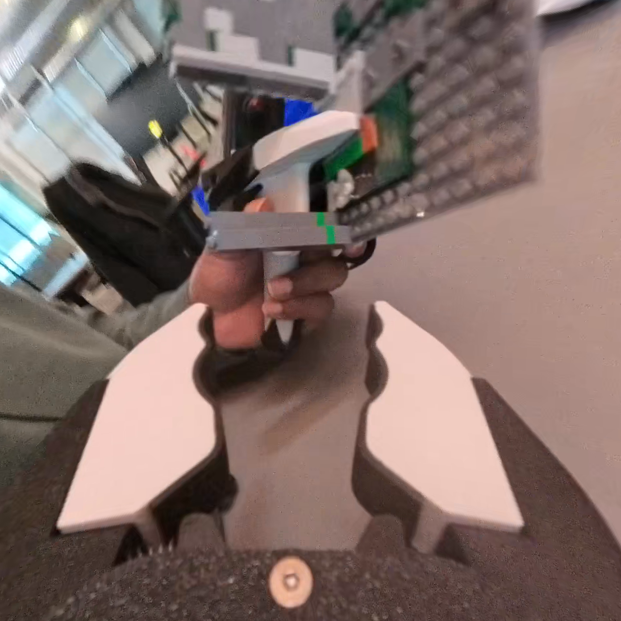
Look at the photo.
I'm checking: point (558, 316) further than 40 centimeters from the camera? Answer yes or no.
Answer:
No
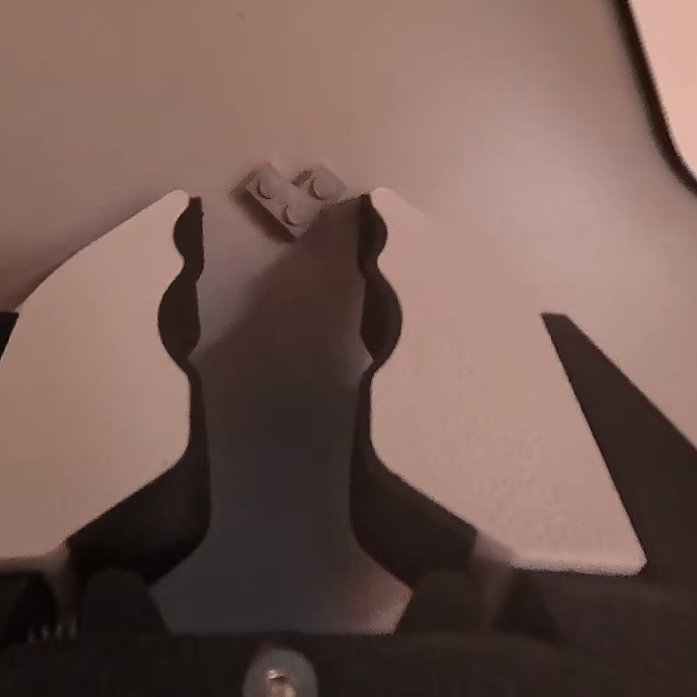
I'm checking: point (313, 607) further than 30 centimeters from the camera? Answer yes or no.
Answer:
No
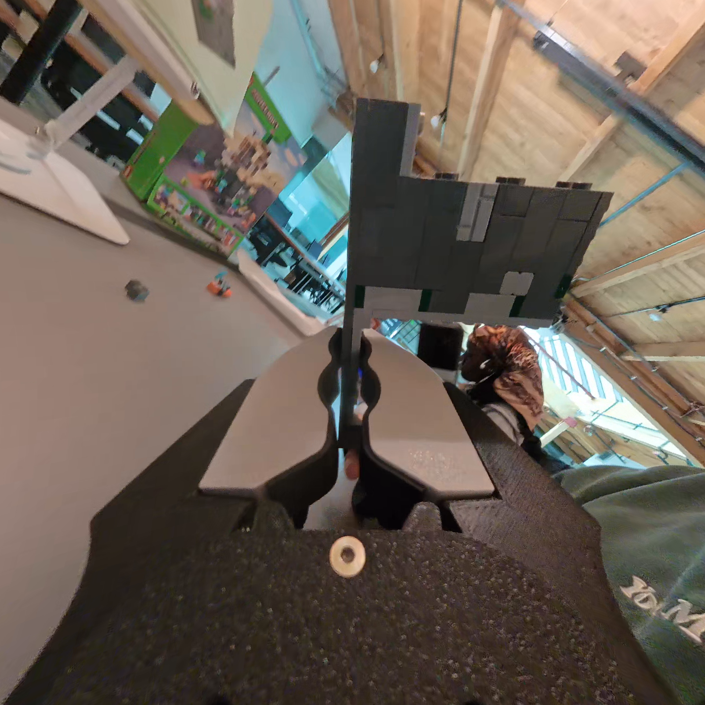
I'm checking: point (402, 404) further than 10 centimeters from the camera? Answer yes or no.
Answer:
No
